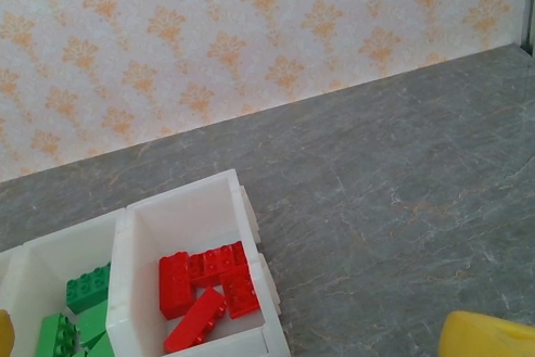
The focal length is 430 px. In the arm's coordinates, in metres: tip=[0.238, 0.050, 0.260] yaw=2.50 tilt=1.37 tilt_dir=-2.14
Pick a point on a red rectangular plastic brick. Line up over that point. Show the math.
Red rectangular plastic brick: at (204, 314)
Spot straight below the gripper: below the image
Offset right in the image ≈ -0.098 m
Offset up in the image ≈ 0.160 m
Image right, in the arm's axes = (cos(yaw), sin(yaw)) = (cos(2.50), sin(2.50)) = (-0.801, 0.598)
Image up, in the arm's axes = (-sin(yaw), cos(yaw)) = (-0.598, -0.801)
Move = offset right × image right + offset up × image up = -0.098 × (-0.801, 0.598) + 0.160 × (-0.598, -0.801) = (-0.017, -0.187) m
New position = tip + move = (0.238, 0.050) + (-0.017, -0.187) = (0.221, -0.137) m
Distance to move = √((-0.017)² + (-0.187)²) = 0.188 m
Lined up before moving (within 0.02 m)? 0.188 ≥ 0.02, so no
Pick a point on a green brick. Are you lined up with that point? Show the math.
Green brick: at (56, 333)
Spot straight below the gripper: below the image
Offset right in the image ≈ -0.248 m
Offset up in the image ≈ 0.169 m
Image right, in the arm's axes = (cos(yaw), sin(yaw)) = (cos(2.50), sin(2.50)) = (-0.801, 0.598)
Image up, in the arm's axes = (-sin(yaw), cos(yaw)) = (-0.598, -0.801)
Move = offset right × image right + offset up × image up = -0.248 × (-0.801, 0.598) + 0.169 × (-0.598, -0.801) = (0.098, -0.284) m
New position = tip + move = (0.238, 0.050) + (0.098, -0.284) = (0.336, -0.234) m
Distance to move = √(0.098² + (-0.284)²) = 0.300 m
Lined up (within 0.02 m)? 0.300 ≥ 0.02, so no
